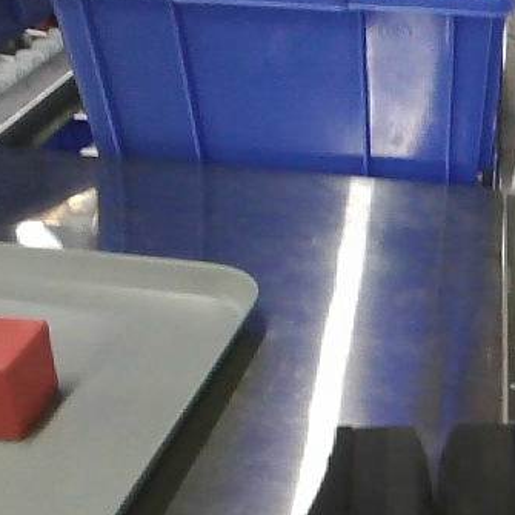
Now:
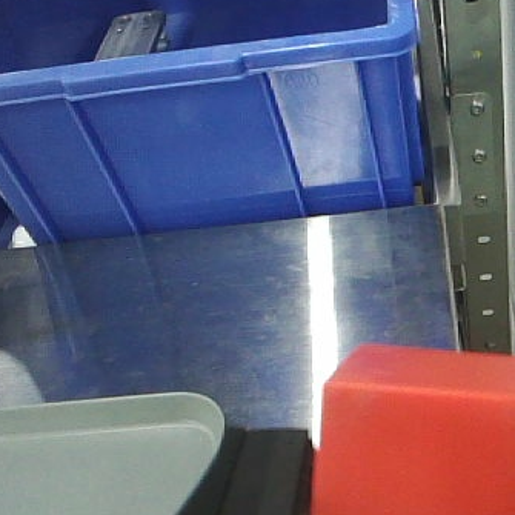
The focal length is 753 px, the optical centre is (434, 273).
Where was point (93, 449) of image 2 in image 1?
[115, 300]
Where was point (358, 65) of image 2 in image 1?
[455, 22]
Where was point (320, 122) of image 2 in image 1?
[404, 79]
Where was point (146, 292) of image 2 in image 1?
[199, 199]
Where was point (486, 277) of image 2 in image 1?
out of view
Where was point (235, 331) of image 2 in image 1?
[280, 244]
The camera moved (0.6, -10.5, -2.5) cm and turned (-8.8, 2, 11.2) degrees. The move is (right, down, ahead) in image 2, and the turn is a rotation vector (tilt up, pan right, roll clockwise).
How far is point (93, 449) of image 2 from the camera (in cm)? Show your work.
Match in image 1: (115, 300)
Lens distortion: small
Corrected for the turn = (115, 300) rotated by (8.8, -2, -11.2) degrees = (84, 249)
Shift in y = 249 - 449 = -200 px
Pixels from centre = 249 - 273 = -24 px
Depth = (focal length * move down - pixels from centre * move ahead) / shift = (753 * (-10.5) - (-24) * (-2.5)) / (-200) = (-7906.5 - 60) / (-200) = -7966.5 / (-200) = 39.8 cm
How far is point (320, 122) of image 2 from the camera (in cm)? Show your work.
Match in image 1: (404, 79)
Lens distortion: small
Corrected for the turn = (404, 79) rotated by (8.8, -2, -11.2) degrees = (325, -38)
Shift in y = -38 - 122 = -160 px
Pixels from centre = -38 - 273 = -311 px
Depth = (focal length * move down - pixels from centre * move ahead) / shift = (753 * (-10.5) - (-311) * (-2.5)) / (-160) = (-7906.5 - 777.5) / (-160) = -8684 / (-160) = 54.3 cm
